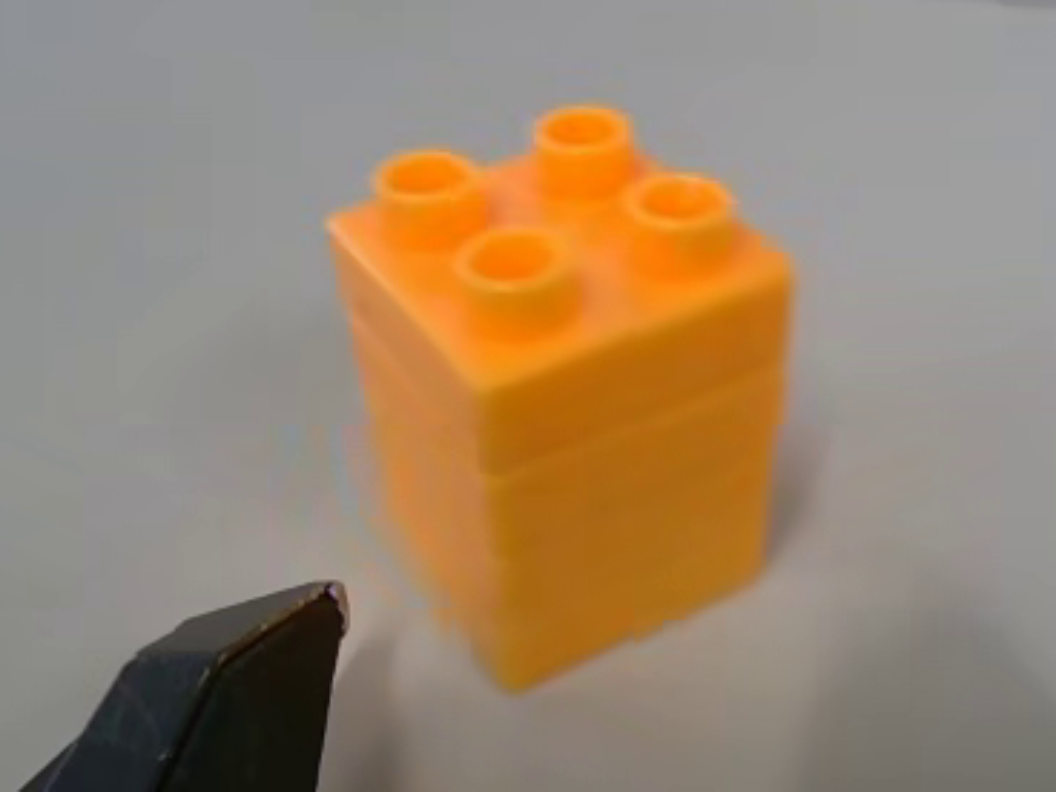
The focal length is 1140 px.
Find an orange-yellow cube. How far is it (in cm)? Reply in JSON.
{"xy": [566, 311], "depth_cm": 9.3}
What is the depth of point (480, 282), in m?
0.090
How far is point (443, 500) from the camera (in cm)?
10.9
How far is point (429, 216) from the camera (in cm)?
10.0
